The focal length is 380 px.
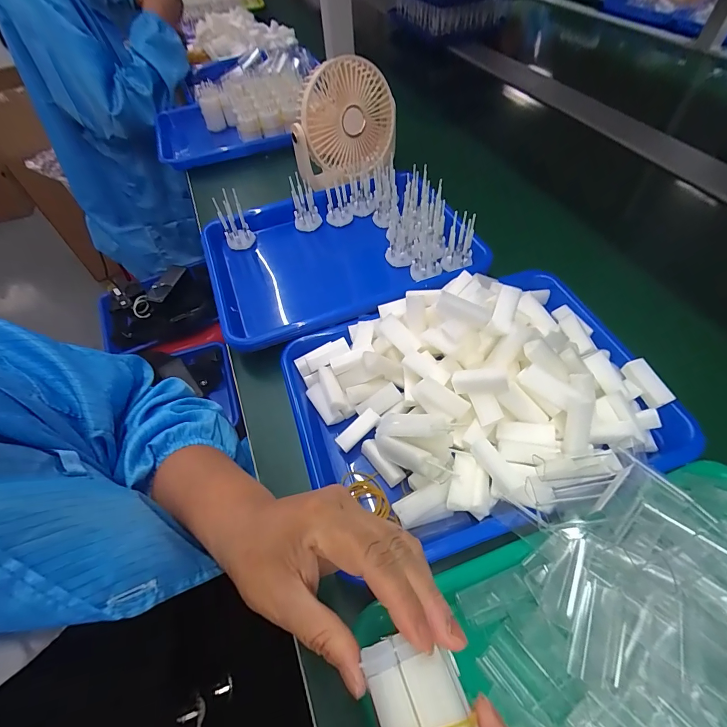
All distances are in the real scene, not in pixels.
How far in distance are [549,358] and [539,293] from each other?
15.5 centimetres

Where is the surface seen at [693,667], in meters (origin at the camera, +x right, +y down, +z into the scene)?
(0.190, 0.175, 0.219)

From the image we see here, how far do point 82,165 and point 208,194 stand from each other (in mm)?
458

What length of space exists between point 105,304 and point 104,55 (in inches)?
20.69

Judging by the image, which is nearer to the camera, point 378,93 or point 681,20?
point 378,93

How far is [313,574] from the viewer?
0.20 m

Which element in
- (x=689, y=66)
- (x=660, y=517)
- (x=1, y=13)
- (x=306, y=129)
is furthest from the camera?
(x=689, y=66)

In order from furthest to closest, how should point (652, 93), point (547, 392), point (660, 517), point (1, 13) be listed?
point (652, 93)
point (1, 13)
point (547, 392)
point (660, 517)

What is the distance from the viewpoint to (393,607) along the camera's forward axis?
162 mm

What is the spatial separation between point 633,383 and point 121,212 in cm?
117.5

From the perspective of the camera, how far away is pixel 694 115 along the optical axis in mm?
982

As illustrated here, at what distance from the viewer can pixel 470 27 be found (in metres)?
1.01

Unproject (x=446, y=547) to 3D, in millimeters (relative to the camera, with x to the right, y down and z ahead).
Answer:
(63, 140, 289)

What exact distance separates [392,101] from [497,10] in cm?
75.9

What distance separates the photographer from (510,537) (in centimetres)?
28.9

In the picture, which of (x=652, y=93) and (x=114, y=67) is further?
(x=652, y=93)

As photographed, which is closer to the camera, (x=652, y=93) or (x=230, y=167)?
(x=230, y=167)

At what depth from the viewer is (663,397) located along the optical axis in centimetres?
34.1

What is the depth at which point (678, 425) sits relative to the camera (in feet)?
1.09

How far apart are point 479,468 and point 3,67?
168.6 cm

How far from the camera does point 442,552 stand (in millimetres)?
287

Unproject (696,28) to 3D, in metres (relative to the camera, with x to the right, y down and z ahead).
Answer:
(0.834, -0.840, 0.953)

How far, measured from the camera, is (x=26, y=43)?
0.68m
